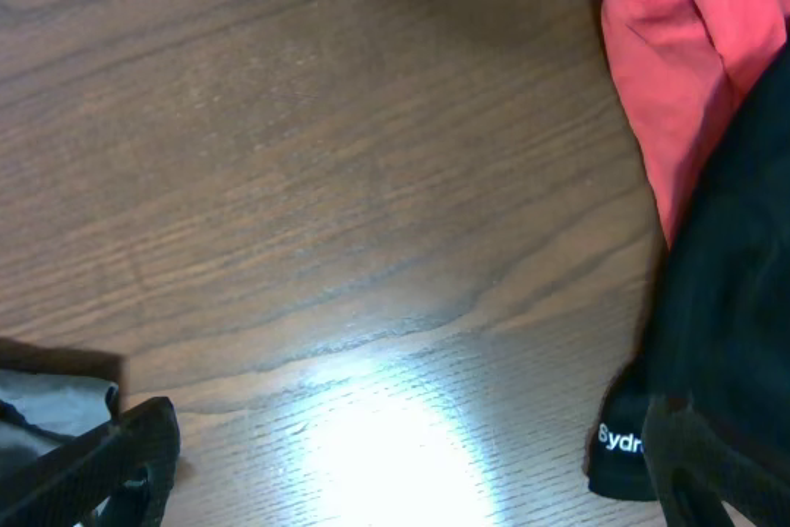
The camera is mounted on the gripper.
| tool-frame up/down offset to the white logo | down 120mm |
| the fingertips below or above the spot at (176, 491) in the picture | above |
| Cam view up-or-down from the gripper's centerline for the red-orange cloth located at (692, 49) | up |
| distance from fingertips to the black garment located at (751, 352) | 221mm |
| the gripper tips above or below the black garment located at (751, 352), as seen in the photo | below |
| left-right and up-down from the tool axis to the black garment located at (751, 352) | right 170mm, then down 67mm |
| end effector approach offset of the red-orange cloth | 173mm |
